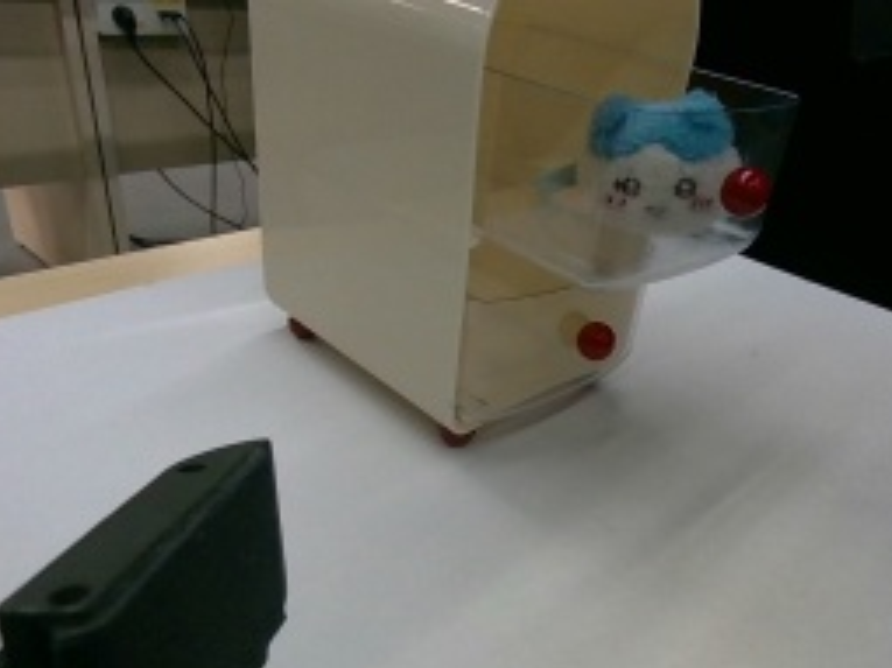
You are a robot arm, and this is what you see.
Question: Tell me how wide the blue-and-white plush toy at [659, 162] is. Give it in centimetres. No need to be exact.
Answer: 4 cm

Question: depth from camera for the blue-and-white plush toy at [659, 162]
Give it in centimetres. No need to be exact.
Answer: 25 cm

